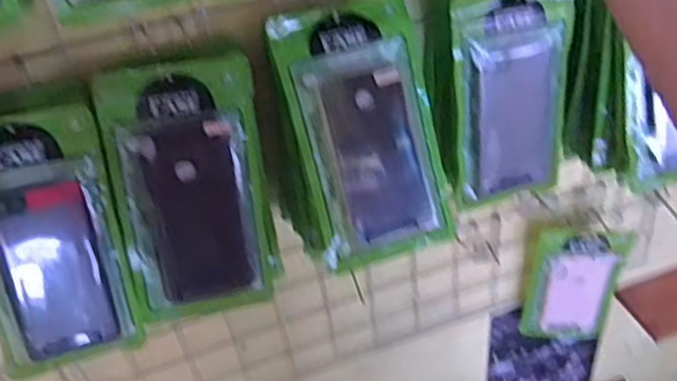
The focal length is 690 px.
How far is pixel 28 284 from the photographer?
1.739 feet

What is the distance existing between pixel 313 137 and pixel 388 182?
0.072m

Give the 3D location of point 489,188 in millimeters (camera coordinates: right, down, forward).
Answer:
(144, -2, 655)

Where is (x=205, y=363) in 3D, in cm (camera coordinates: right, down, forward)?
(-15.8, 20.4, 81.1)

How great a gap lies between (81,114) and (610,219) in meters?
0.641

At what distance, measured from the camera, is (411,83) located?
55.3cm

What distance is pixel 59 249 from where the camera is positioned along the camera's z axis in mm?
534

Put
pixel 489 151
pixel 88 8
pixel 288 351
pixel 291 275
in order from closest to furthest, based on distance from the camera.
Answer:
1. pixel 88 8
2. pixel 489 151
3. pixel 291 275
4. pixel 288 351

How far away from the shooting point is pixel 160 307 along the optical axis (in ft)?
1.899

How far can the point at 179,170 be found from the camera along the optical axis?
0.542m

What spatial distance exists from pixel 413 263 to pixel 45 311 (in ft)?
1.440

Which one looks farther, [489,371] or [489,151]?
[489,371]

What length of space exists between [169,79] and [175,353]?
38.5 centimetres

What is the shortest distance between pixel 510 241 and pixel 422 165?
0.342m

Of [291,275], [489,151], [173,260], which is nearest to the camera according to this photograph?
[173,260]

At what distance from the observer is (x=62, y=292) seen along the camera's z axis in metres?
0.543

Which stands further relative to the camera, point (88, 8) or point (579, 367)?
point (579, 367)

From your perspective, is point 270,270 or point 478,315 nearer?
point 270,270

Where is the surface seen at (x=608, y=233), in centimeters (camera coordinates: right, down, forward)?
(33.3, 5.3, 84.6)

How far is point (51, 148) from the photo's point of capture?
509 millimetres

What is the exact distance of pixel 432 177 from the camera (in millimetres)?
567

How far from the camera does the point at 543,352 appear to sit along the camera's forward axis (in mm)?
1069

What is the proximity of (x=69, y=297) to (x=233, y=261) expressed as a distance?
13.3 cm
